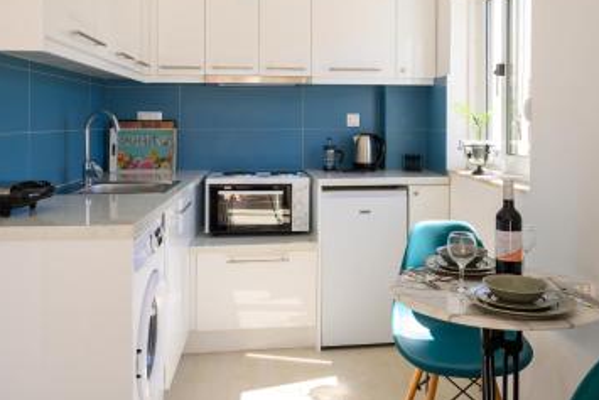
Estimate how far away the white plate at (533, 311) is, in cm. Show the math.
Endpoints: (470, 299), (574, 307)
Physical span ~ 23.8 cm
Span in the image = sqrt((574 - 470)**2 + (307 - 299)**2) = 104 px
Focal length ~ 520 px
Distance from the camera = focal length * physical span / span in the image = 520 * 23.8 / 104 = 119.0 cm
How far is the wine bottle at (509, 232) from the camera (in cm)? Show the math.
Endpoints: (509, 179), (509, 273)
Physical span ~ 25.6 cm
Span in the image = 273 - 179 = 94 px
Distance from the camera = focal length * physical span / span in the image = 520 * 25.6 / 94 = 141.6 cm
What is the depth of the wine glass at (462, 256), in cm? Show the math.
Endpoints: (449, 234), (464, 291)
Physical span ~ 16.3 cm
Span in the image = sqrt((464 - 449)**2 + (291 - 234)**2) = 59 px
Distance from the camera = focal length * physical span / span in the image = 520 * 16.3 / 59 = 143.7 cm
